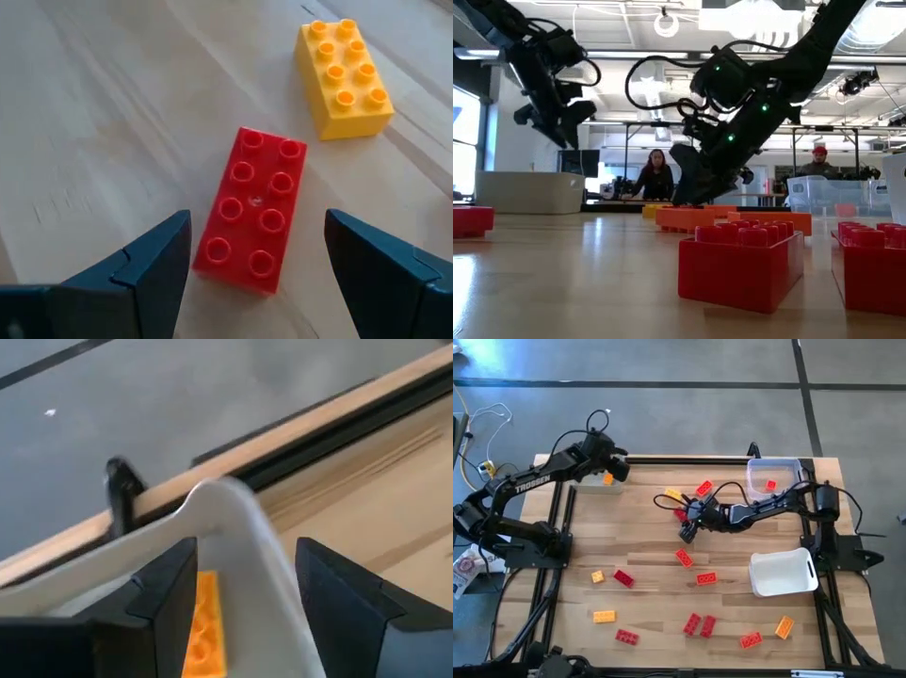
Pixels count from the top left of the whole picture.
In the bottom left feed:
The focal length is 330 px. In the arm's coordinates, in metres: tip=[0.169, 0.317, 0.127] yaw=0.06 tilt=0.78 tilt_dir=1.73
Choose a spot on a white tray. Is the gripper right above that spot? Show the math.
White tray: at (235, 514)
Spot straight below the gripper: (257, 603)
Error right in the image ~ -0.012 m
Error up in the image ~ 0.054 m
Image right, in the arm's axes = (cos(yaw), sin(yaw)) = (cos(0.06), sin(0.06)) = (0.998, 0.060)
Image up, in the arm's axes = (-sin(yaw), cos(yaw)) = (-0.060, 0.998)
Move = error right * image right + error up * image up = -0.012 * (0.998, 0.060) + 0.054 * (-0.060, 0.998) = (-0.015, 0.053) m
Target = tip + move = (0.169, 0.317) + (-0.015, 0.053) = (0.154, 0.370) m
Distance to move = sqrt((-0.015)**2 + 0.053**2) = 0.055 m
Lined up (within 0.02 m)? 0.055 >= 0.02, so no
